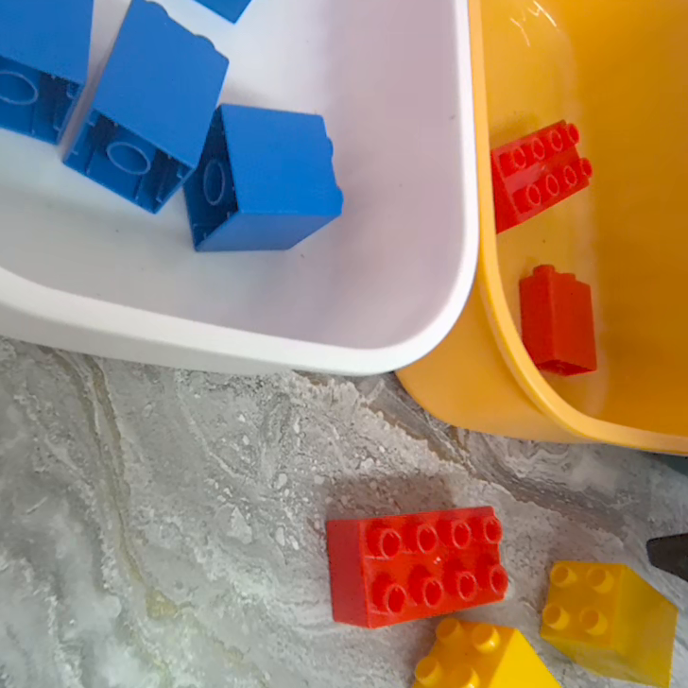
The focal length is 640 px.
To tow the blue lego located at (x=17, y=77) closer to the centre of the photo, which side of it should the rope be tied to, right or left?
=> right
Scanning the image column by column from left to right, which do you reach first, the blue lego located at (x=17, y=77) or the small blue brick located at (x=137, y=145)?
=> the blue lego
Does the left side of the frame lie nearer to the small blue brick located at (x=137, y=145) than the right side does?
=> yes
